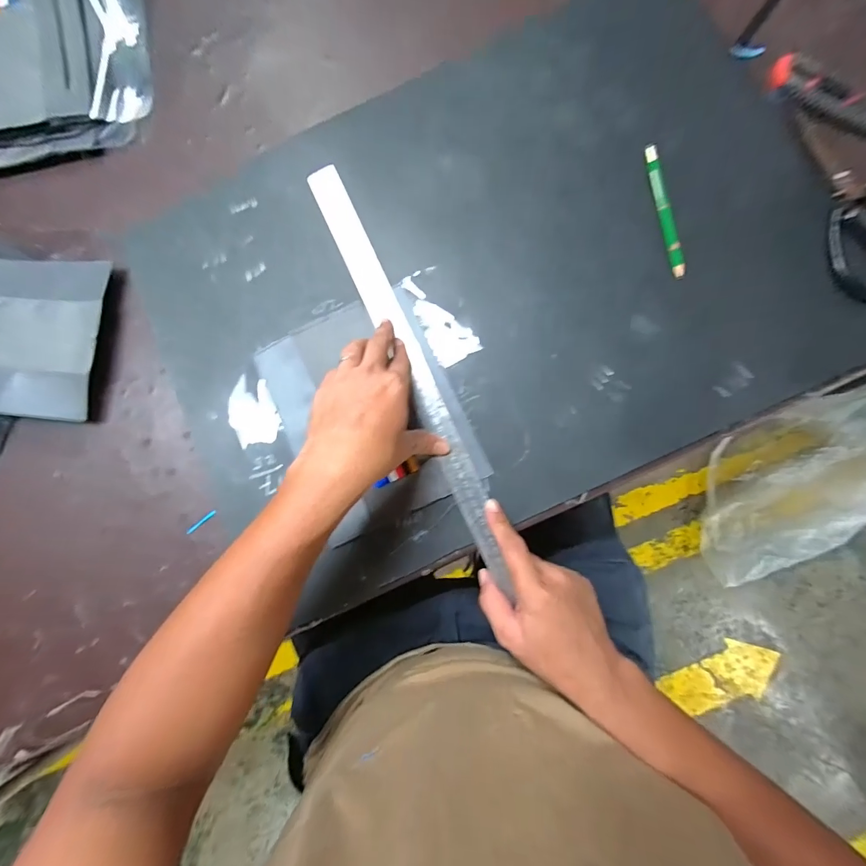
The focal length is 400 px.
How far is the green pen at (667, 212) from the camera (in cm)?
39.2
